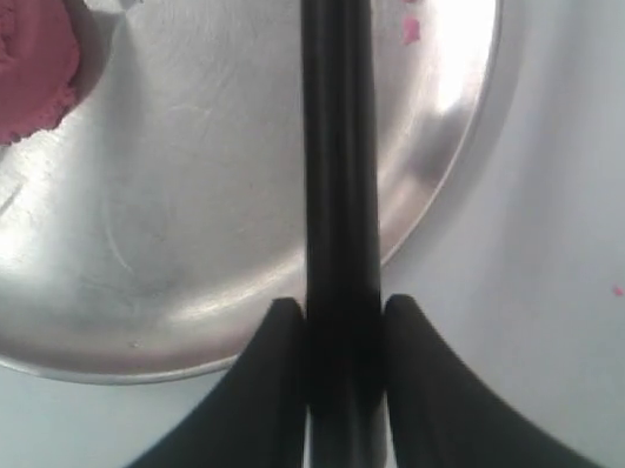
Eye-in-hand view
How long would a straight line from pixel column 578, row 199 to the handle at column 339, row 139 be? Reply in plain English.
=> Somewhere around 139 millimetres.
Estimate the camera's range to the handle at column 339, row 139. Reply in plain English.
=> That's 111 millimetres.
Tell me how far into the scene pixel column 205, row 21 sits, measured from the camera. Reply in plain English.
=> The depth is 219 millimetres.
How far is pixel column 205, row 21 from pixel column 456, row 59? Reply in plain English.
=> Close to 95 millimetres.
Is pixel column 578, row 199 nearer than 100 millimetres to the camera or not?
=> no
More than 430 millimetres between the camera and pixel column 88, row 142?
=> no
